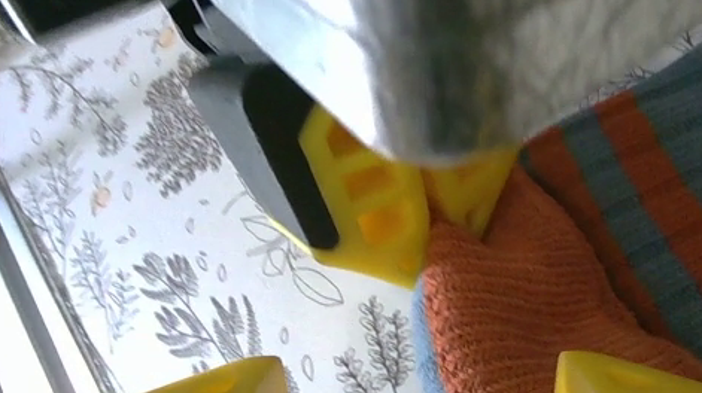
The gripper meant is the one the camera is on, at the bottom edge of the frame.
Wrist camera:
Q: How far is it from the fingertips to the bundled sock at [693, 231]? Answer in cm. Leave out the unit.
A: 7.7
